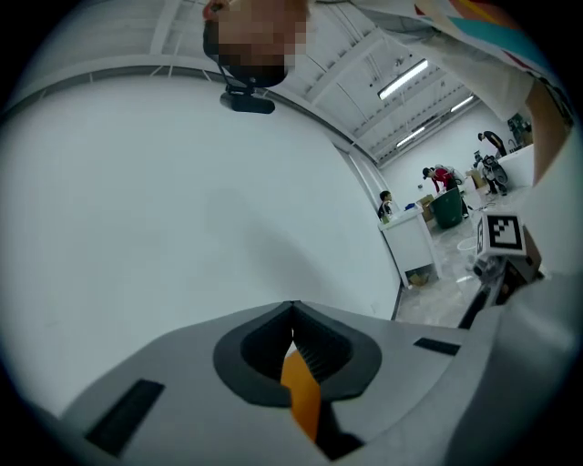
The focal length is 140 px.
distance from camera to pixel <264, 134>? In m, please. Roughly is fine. 0.82 m
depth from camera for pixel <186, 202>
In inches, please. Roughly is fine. 15 in
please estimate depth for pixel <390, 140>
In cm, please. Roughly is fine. 339 cm
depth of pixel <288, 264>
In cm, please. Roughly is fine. 54 cm
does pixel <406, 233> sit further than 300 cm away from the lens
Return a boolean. false
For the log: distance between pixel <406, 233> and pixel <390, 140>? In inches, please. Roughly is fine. 168 in
